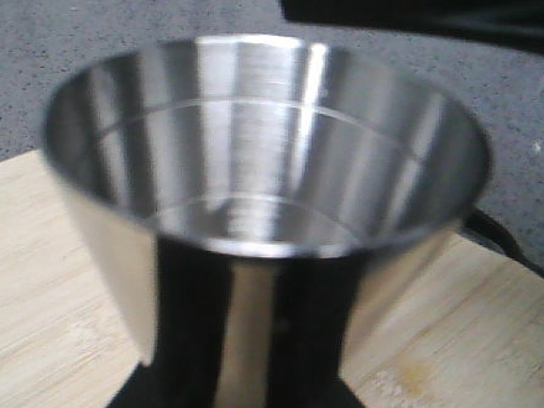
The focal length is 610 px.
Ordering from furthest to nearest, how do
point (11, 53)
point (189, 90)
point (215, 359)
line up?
1. point (11, 53)
2. point (189, 90)
3. point (215, 359)

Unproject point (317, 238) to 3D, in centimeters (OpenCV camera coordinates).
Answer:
(0.8, 0.6, 10.3)

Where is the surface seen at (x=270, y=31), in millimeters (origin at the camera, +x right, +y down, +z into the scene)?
(-2, -124, 439)

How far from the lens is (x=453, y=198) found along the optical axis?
0.252ft

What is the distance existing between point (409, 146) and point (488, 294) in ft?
0.550

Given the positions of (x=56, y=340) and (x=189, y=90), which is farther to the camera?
(x=56, y=340)

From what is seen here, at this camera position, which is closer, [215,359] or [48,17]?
[215,359]

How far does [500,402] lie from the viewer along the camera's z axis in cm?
20.1

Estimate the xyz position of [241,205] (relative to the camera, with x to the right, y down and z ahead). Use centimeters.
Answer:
(-0.5, 0.0, 10.3)

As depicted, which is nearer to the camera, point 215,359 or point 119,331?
point 215,359

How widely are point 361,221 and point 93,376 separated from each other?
0.131 meters

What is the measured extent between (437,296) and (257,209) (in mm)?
149

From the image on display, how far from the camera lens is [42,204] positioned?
0.825 ft

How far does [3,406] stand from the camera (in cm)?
18.2

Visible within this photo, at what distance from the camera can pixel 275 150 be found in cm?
9.8

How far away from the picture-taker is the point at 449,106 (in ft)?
0.264

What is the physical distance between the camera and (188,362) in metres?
0.067

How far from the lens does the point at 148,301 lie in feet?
0.202

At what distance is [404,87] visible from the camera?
0.279ft

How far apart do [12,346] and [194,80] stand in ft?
0.481

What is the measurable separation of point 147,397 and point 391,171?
0.047m

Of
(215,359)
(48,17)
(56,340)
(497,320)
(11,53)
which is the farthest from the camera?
(48,17)

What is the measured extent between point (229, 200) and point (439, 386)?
0.434ft
